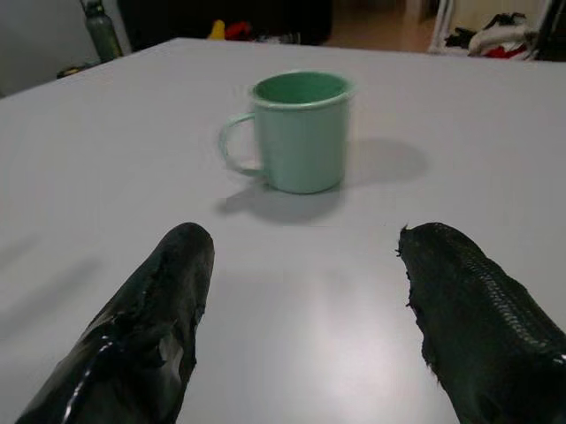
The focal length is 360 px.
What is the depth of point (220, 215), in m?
0.281
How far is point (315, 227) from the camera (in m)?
0.261
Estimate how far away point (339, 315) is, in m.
0.201
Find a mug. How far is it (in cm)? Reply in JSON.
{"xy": [302, 130], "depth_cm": 26.4}
